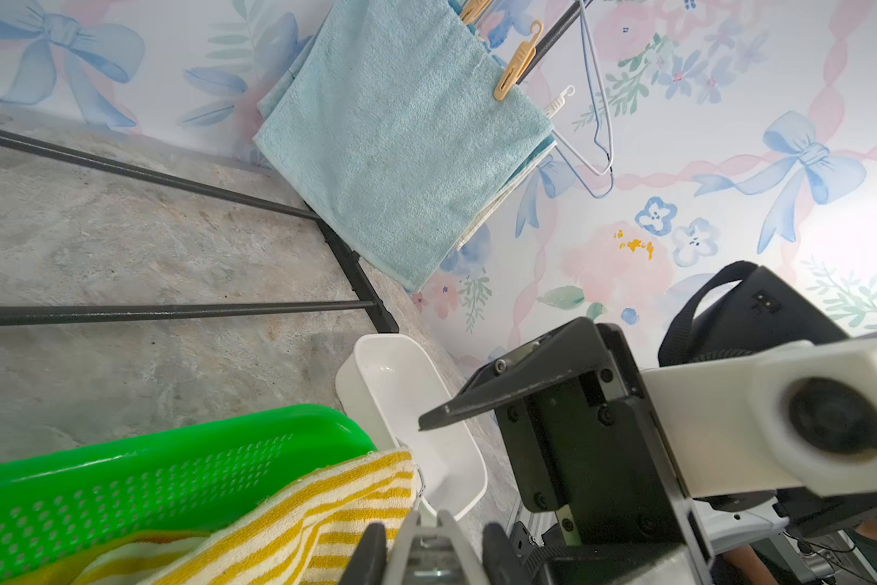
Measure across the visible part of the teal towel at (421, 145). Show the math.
True span ≈ 29.4 cm
Edges: (312, 41), (484, 205)
Apparent span = √((484 − 312)² + (205 − 41)²) = 238 px
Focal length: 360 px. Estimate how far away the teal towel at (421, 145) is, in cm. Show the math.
Distance from the camera = focal length × true span ÷ apparent span = 360 × 29.4 ÷ 238 = 44.5 cm
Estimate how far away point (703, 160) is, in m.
0.611
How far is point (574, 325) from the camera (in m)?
0.146
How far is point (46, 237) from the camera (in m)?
0.325
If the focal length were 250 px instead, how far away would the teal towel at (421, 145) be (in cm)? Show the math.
Distance from the camera = focal length × true span ÷ apparent span = 250 × 29.4 ÷ 238 = 30.9 cm
